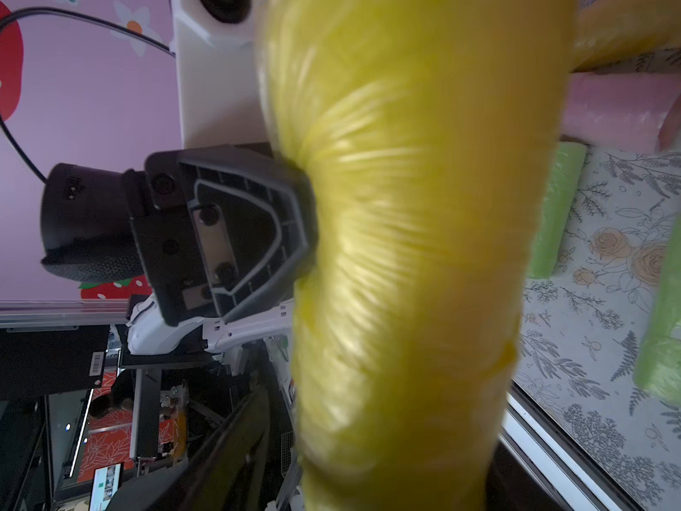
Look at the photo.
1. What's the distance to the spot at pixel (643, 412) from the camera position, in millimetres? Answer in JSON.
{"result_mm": 252}
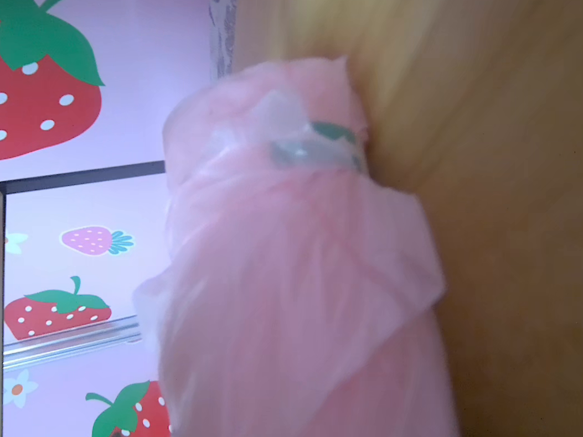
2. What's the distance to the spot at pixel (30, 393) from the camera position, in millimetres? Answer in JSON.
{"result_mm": 605}
